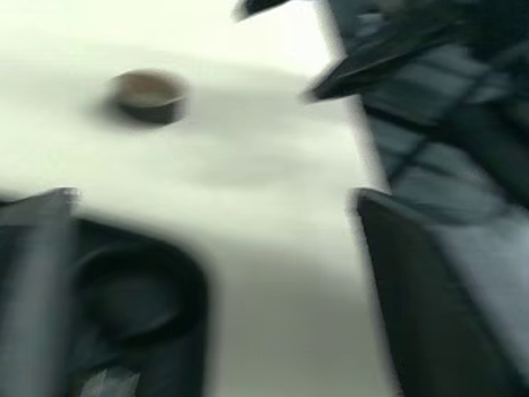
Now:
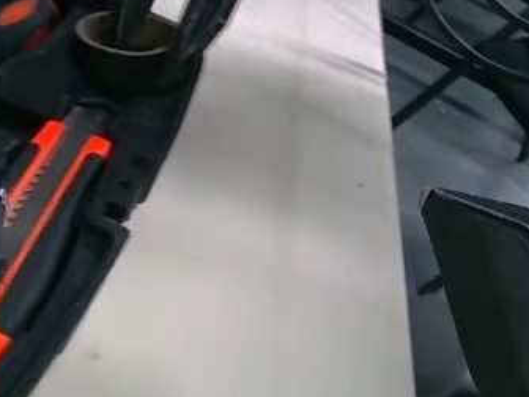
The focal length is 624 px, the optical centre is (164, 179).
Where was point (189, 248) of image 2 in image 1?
out of view
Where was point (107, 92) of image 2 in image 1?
[122, 340]
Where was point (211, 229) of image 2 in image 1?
out of view
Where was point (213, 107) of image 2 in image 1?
[231, 317]
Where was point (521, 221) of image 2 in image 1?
on the gripper
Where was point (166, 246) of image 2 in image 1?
out of view
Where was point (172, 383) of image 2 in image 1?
out of view
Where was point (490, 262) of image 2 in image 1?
on the gripper
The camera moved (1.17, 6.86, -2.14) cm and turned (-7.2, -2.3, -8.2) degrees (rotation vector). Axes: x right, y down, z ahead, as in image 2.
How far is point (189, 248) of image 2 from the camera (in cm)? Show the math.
Same point in image 1: out of view, so can't triangulate
Estimated depth ≈ 24.6 cm
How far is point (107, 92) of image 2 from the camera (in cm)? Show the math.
Same point in image 1: (122, 340)
Lens distortion: small
Without the rotation = (122, 340) rotated by (7.2, 2.3, 8.2) degrees = (131, 253)
Parallax in y = 253 - 92 = 161 px
Pixels from centre = 253 - 179 = 74 px
Depth = (focal length * move down - pixels from centre * move ahead) / parallax = (624 * 6.86 - 74 * (-2.14)) / 161 = (4280.64 - (-158.36)) / 161 = 4439 / 161 = 27.6 cm
